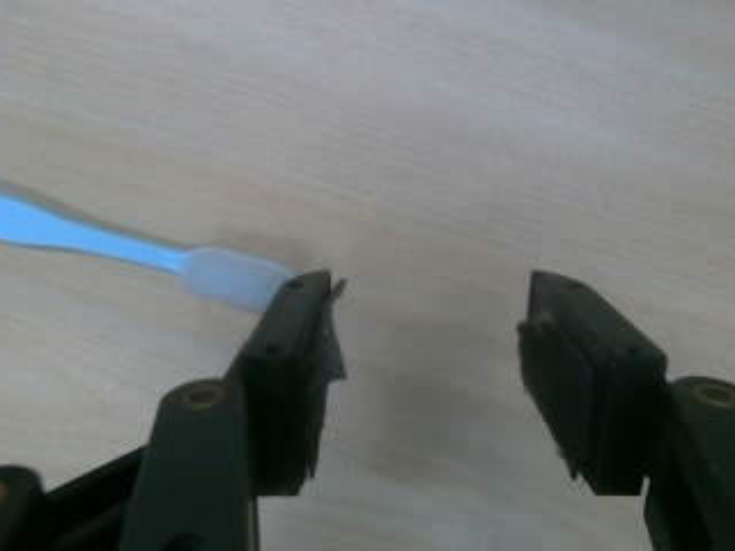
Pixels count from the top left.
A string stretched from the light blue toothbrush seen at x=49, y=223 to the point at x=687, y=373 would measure 18.4 cm.
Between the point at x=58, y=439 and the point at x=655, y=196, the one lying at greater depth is the point at x=58, y=439.
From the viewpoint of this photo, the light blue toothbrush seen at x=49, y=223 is 14.2 cm away.
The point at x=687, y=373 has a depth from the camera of 13.7 cm.
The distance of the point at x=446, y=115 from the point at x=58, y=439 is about 14.9 cm.
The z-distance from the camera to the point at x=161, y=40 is 13.5 cm.
